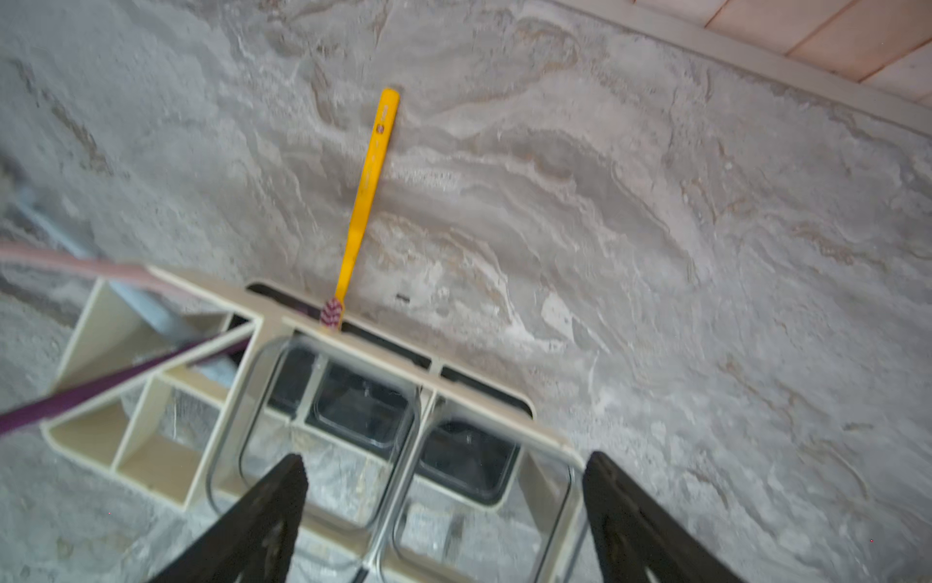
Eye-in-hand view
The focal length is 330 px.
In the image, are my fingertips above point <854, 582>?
Yes
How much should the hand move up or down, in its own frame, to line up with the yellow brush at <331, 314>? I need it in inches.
Down: 1.1 inches
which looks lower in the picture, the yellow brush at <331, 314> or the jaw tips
The jaw tips
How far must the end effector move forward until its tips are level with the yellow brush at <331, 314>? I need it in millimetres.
Approx. 130 millimetres
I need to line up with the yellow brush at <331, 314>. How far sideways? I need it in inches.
Left: 3.2 inches
